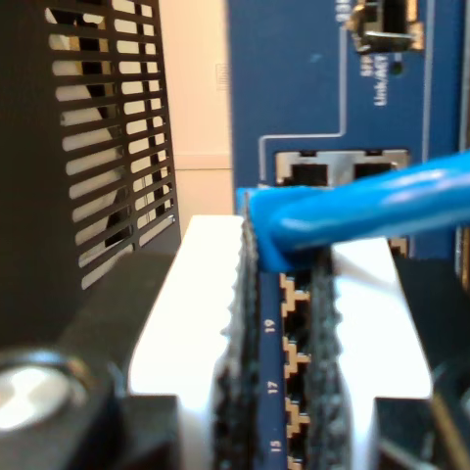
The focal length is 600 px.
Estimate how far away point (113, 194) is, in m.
0.425
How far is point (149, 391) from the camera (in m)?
0.067
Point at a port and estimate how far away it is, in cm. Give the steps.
Pixel: (383, 24)
Edges: (349, 28), (422, 23)
Size in the image = √((422 - 349)² + (28 - 23)²) = 73 px
Real size ≈ 1.4 cm
Depth = focal length · real size / size in the image = 600 · 1.4 / 73 = 11.5 cm
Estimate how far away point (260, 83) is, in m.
0.120
